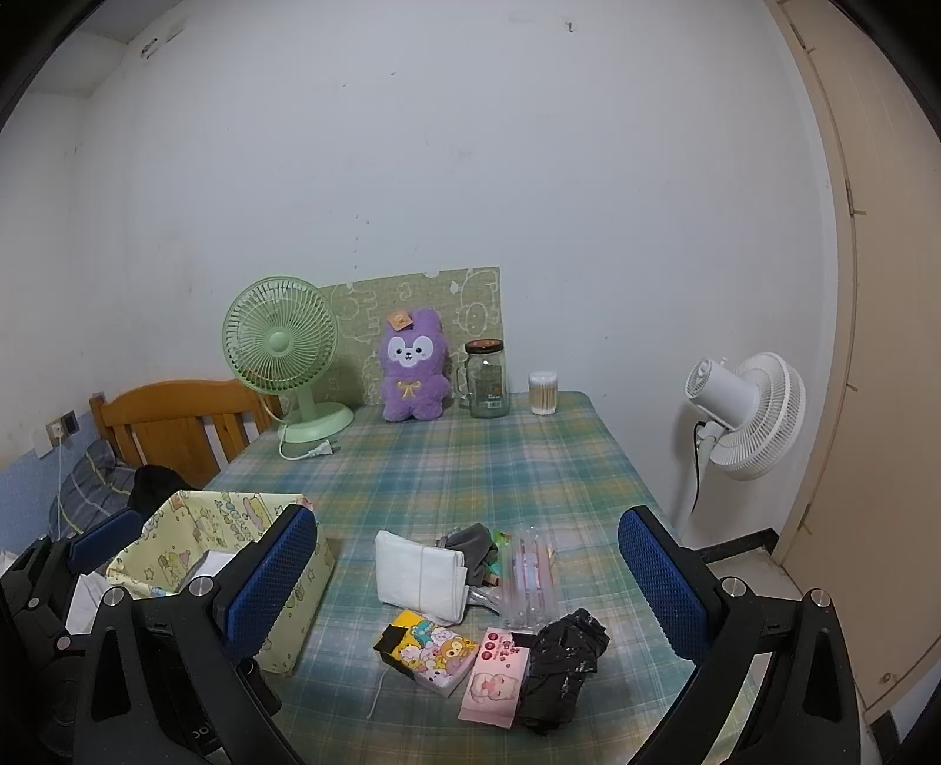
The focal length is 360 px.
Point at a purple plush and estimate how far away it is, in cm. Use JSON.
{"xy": [412, 374], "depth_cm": 68.7}
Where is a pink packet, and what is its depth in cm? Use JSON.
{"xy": [494, 683], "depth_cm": 21.2}
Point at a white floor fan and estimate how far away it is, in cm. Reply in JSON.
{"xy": [747, 412], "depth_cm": 57.7}
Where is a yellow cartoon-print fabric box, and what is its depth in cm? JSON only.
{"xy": [294, 612], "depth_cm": 25.1}
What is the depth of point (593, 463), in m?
0.508
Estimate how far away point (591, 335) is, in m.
0.747
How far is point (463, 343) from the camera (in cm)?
76.4
